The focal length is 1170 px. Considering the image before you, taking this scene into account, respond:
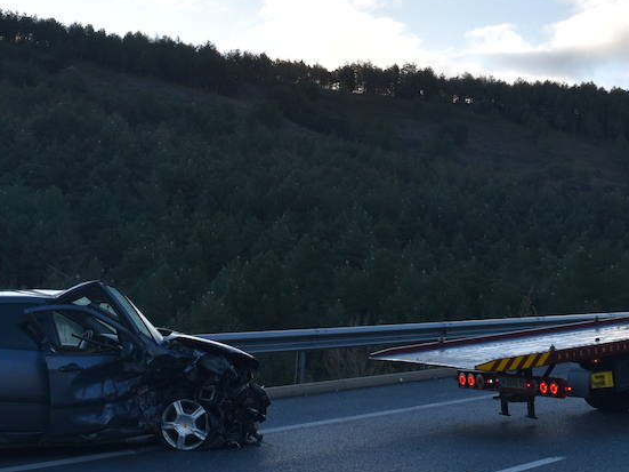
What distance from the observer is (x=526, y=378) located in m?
11.9

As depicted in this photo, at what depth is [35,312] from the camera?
10540 mm

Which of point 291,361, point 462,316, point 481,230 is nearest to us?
point 291,361

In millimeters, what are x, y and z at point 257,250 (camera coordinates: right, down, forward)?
(-1788, 452, 38506)

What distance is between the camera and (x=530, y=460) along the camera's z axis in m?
10.3

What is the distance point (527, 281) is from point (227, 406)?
2359 centimetres

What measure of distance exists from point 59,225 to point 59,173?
8658 mm

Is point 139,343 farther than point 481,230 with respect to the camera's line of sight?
No

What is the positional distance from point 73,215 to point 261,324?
15.2 m

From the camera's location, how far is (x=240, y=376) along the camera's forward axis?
11166mm

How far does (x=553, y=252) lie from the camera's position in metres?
49.5

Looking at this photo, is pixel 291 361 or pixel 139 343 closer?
pixel 139 343

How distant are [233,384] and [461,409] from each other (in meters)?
3.90

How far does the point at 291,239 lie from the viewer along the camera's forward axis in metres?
39.4

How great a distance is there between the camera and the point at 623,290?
30517mm

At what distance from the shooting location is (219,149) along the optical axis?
5772 centimetres

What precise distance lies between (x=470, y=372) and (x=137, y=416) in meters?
3.32

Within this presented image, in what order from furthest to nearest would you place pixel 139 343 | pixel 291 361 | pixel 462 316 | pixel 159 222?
pixel 159 222
pixel 462 316
pixel 291 361
pixel 139 343

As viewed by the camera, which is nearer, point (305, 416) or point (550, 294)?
point (305, 416)

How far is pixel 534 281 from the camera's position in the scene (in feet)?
114

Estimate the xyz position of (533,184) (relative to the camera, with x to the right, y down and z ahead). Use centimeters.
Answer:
(1385, -319, 7330)

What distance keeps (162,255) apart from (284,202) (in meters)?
12.5

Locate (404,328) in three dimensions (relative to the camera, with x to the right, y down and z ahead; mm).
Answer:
(1379, 1397, 17932)
